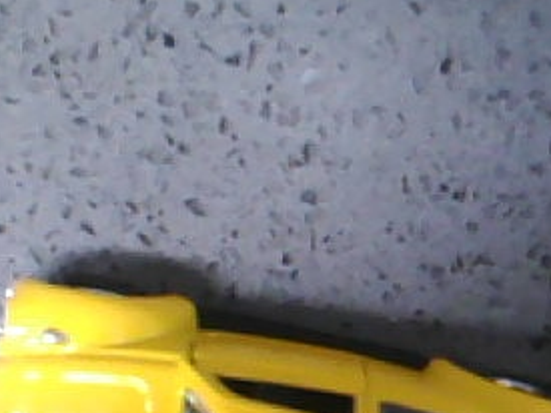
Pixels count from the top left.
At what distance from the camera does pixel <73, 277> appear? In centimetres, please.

Approximately 17 centimetres.

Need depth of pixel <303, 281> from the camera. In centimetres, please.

Approximately 16 centimetres.

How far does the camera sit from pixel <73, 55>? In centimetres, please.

Approximately 16 centimetres.

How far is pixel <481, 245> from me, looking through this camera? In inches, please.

Approximately 6 inches.

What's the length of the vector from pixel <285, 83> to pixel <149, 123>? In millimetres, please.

Approximately 24 millimetres.

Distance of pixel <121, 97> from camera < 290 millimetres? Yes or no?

Yes.

